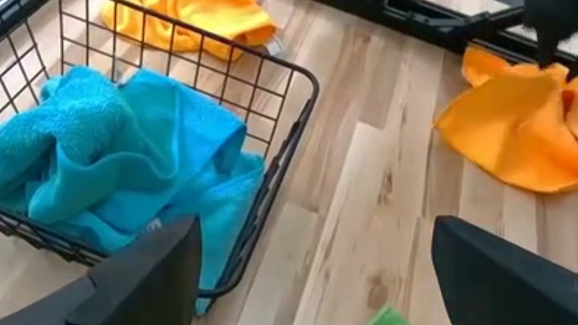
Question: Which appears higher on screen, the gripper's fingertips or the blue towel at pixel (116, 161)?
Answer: The blue towel at pixel (116, 161)

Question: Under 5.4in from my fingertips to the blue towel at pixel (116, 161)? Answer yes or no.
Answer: No

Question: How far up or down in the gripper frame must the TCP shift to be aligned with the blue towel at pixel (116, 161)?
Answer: Down by 2.6in

